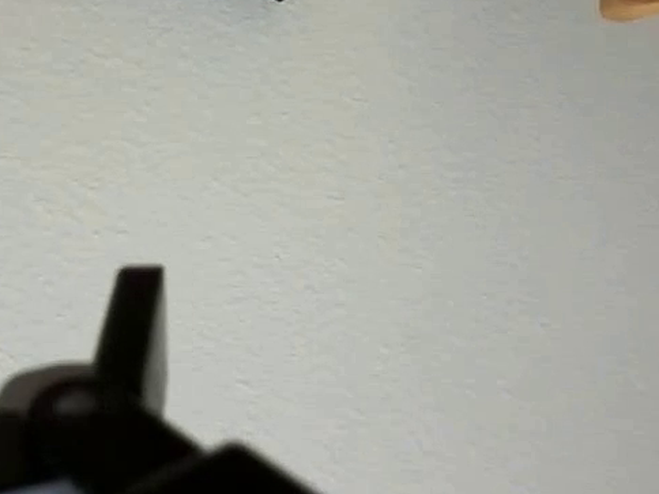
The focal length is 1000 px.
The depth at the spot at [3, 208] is 80 cm.
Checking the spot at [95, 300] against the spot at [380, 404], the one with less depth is the spot at [95, 300].
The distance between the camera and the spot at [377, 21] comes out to 100 cm.
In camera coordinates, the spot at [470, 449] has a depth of 104 cm.
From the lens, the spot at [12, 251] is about 80 cm away.
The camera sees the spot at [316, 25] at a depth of 97 cm.
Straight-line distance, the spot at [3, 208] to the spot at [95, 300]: 11 cm.
